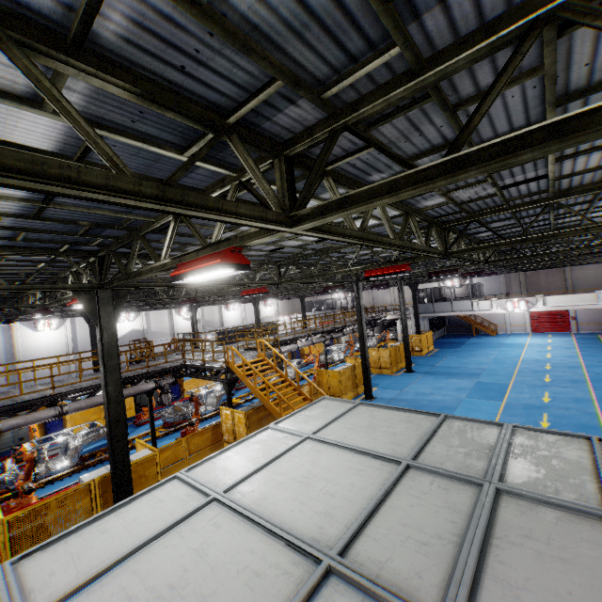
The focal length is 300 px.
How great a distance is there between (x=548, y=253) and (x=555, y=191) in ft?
26.7

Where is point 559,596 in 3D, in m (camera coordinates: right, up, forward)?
(2.05, -2.35, 2.39)

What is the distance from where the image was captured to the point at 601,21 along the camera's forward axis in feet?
6.98

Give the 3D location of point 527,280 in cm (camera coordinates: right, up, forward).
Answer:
(2929, 262, 3897)

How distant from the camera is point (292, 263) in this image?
1562cm

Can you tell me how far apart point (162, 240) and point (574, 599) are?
941 cm

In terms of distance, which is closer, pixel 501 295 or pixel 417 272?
pixel 417 272

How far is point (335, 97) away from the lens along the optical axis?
3244 mm

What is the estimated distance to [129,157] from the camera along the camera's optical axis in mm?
4016

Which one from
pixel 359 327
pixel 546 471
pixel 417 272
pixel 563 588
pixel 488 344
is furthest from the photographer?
pixel 488 344

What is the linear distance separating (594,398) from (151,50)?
23961 millimetres

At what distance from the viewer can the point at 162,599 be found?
2.71 m

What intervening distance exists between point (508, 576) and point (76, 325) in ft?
134

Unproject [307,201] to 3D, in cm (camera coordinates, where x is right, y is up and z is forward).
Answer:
(9, 143, 435)

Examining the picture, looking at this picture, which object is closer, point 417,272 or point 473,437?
point 473,437

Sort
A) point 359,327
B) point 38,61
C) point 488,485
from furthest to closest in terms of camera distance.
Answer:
point 359,327 > point 488,485 > point 38,61

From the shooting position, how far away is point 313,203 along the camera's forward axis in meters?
6.70

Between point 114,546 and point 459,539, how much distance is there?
375 centimetres

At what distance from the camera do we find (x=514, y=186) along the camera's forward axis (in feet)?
22.1

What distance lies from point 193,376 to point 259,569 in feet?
50.6

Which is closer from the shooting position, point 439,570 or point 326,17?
point 326,17

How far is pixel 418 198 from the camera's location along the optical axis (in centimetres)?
715

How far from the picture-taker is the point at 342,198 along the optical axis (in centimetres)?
350
